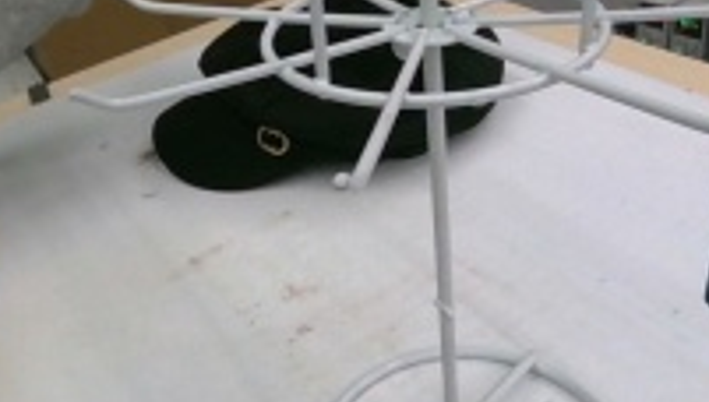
Operator: Which is more close to camera, the spot at (679, 379) or the spot at (604, 259)? Answer in a sentence.
Robot: Between the spot at (679, 379) and the spot at (604, 259), the one closer to the camera is the spot at (679, 379).
Operator: What's the depth to the spot at (425, 276)? Answer in a sentence.
Robot: The image puts the spot at (425, 276) at a depth of 44.5 centimetres.
Operator: Work out whether the spot at (664, 135) or the spot at (661, 393) is the more distant one. Answer in a sentence.
Robot: In this photo, of the spot at (664, 135) and the spot at (661, 393), the more distant one is the spot at (664, 135).
Operator: When you look at this photo, can you tell me which of the two, the spot at (463, 389) or the spot at (611, 171), is positioned farther away from the camera that took it? Answer in a sentence.
Robot: Of the spot at (463, 389) and the spot at (611, 171), the camera is farther from the spot at (611, 171).
Operator: Using depth, how far is the spot at (661, 393) from the spot at (463, 389)? Answer in a sentence.
Robot: The spot at (463, 389) lies at a distance from the spot at (661, 393) of about 8.5 centimetres.
